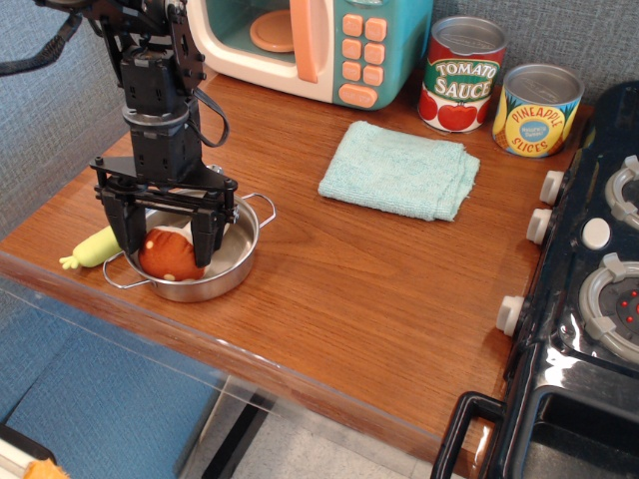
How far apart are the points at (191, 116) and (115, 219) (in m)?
0.09
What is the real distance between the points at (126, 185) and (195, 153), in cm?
5.3
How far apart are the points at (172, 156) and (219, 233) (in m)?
0.07
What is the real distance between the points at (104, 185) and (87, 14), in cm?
13.7
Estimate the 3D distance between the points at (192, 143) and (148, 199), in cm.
4.9
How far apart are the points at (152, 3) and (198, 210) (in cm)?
13.4
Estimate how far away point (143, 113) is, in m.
0.37
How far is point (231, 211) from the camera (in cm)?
40.3
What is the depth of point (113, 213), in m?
0.41
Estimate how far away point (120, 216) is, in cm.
41.5
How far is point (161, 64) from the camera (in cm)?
34.8
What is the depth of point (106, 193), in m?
0.41
